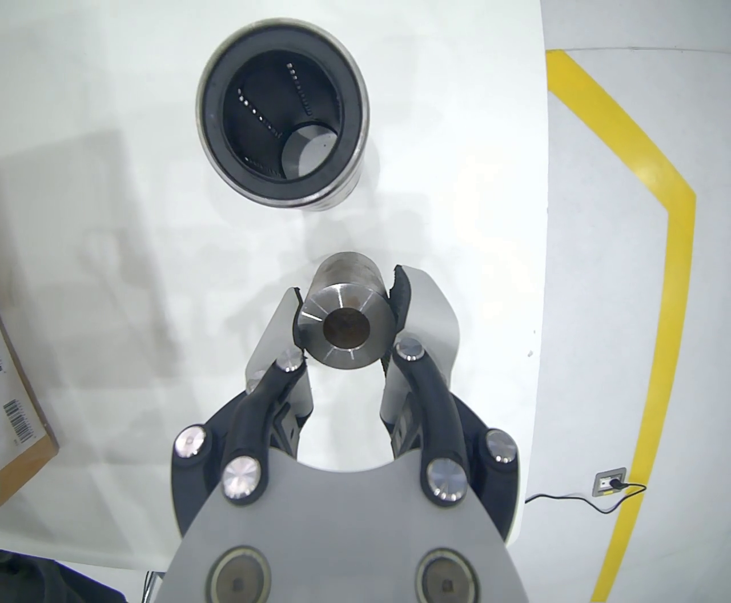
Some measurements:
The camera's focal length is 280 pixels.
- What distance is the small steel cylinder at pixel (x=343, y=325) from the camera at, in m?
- 0.095 m
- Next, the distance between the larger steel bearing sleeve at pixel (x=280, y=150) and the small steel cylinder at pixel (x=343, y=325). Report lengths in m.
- 0.103 m
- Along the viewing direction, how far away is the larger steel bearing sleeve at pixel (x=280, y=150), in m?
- 0.141 m
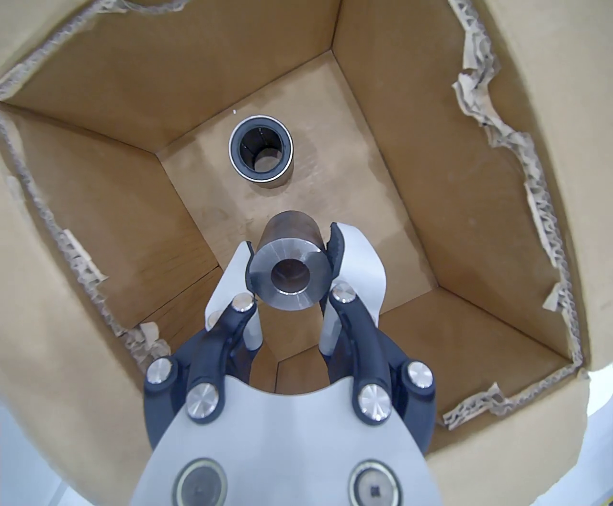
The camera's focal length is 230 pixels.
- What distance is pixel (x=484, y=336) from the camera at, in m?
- 0.173 m
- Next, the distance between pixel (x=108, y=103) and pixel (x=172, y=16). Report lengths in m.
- 0.075 m
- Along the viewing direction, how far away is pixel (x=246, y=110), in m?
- 0.234 m
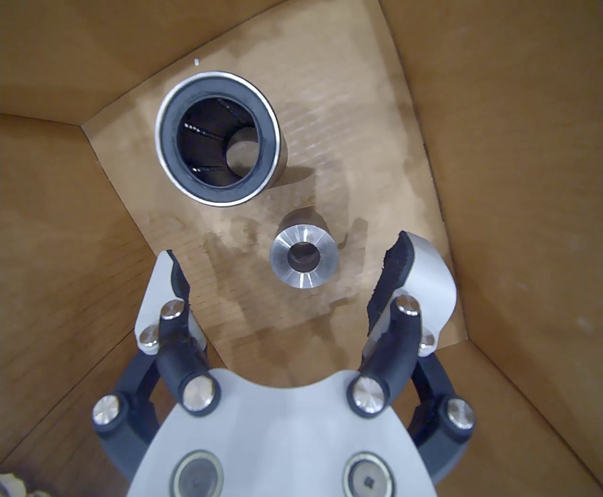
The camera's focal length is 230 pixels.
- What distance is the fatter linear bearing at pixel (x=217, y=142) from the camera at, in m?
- 0.131 m
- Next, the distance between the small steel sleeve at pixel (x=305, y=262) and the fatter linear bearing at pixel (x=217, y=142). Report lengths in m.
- 0.087 m
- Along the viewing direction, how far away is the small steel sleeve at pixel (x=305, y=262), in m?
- 0.127 m
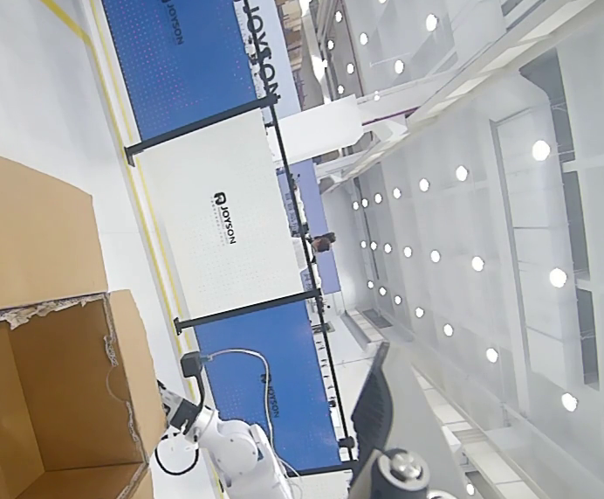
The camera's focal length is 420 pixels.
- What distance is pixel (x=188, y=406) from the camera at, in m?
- 0.701 m
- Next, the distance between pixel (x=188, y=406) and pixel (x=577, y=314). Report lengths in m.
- 5.744 m
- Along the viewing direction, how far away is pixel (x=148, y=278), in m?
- 2.855 m
